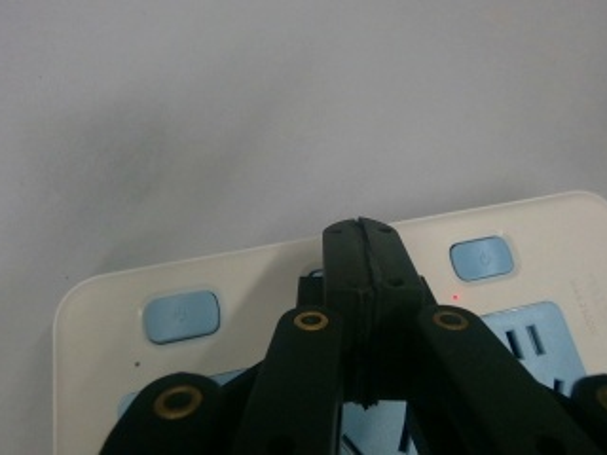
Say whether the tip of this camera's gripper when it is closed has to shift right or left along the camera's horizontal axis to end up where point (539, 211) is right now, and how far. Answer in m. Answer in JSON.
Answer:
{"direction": "right", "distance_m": 0.059}

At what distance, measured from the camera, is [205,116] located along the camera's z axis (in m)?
0.164

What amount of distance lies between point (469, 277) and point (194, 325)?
77mm

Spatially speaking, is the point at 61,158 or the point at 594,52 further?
the point at 594,52

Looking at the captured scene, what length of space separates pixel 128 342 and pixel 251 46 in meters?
0.130

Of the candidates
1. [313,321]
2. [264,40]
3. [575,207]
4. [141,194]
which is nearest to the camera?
[313,321]

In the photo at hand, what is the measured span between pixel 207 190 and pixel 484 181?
107 mm

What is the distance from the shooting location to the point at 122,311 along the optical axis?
109mm

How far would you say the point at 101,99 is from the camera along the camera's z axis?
0.164 m

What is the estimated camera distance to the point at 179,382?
0.202 ft

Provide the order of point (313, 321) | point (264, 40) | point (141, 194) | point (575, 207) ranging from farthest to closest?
point (264, 40) > point (141, 194) > point (575, 207) > point (313, 321)

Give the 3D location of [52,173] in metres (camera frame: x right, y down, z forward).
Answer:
(-0.091, -0.020, 0.152)

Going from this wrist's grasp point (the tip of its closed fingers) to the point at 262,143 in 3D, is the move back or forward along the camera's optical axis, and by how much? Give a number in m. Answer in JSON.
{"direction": "forward", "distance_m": 0.048}

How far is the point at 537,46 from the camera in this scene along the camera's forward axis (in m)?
0.186

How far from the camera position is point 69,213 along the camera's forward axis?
0.147m

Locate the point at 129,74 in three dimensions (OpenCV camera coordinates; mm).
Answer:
(-70, -62, 169)

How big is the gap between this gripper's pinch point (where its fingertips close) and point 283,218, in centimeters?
4.4

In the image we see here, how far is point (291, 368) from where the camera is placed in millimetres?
60

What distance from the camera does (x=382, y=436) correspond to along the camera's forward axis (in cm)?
8.3

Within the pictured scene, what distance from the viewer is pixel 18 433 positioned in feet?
0.404

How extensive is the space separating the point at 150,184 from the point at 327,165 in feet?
0.216

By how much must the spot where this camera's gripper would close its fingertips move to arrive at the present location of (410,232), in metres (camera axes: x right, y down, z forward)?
(0.018, -0.006, 0.007)

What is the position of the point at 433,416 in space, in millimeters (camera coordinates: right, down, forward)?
(21, 31, 66)

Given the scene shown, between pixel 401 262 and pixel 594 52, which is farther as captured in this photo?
pixel 594 52

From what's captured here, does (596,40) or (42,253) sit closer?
(42,253)

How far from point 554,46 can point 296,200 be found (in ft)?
0.475

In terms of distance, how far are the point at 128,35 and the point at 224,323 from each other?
0.447 ft
